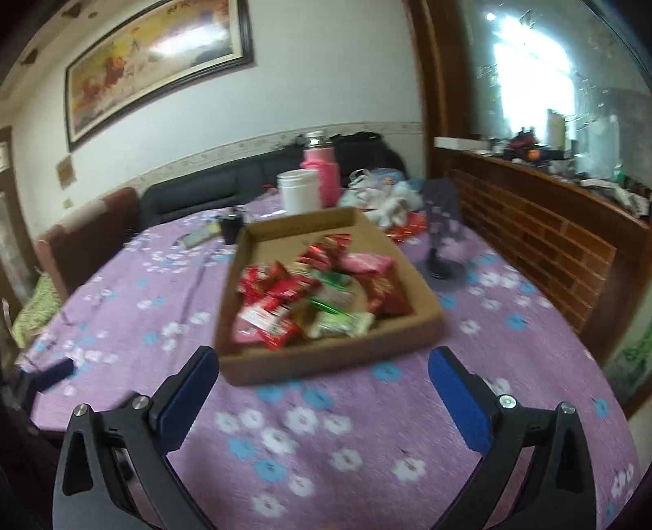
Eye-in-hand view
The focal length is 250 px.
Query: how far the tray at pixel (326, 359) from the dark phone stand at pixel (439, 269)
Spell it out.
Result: Two hundred eight millimetres
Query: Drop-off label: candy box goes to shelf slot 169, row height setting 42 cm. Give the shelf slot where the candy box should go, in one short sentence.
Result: The candy box should go to shelf slot 169.
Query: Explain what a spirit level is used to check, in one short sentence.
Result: A spirit level checks whether a surface is perfectly horizontal or vertical.
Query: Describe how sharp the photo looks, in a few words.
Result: Somewhat soft and blurry.
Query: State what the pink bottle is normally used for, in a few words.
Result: Holding drinks.
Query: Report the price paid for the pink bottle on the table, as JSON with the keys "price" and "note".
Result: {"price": null, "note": "The photo can't show what was paid for the bottle."}
